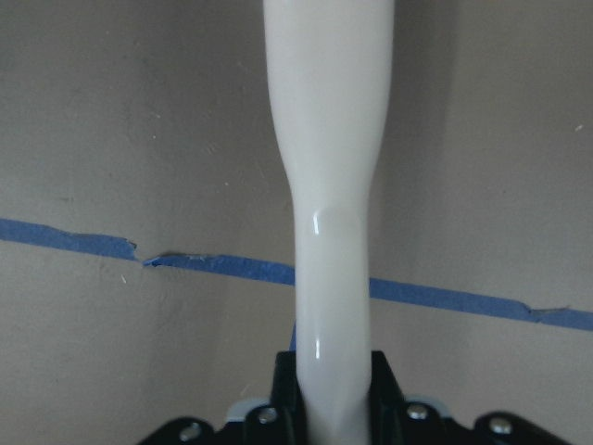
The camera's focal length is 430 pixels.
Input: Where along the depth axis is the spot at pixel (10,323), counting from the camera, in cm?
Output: 20.4 cm.
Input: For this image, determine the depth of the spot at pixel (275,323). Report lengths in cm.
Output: 20.8 cm.
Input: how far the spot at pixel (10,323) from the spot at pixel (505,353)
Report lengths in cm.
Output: 24.3 cm.
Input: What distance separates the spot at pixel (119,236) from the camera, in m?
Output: 0.196 m.
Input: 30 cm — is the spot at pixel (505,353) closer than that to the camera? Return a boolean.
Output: True
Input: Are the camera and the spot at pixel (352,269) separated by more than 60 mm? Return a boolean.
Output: True
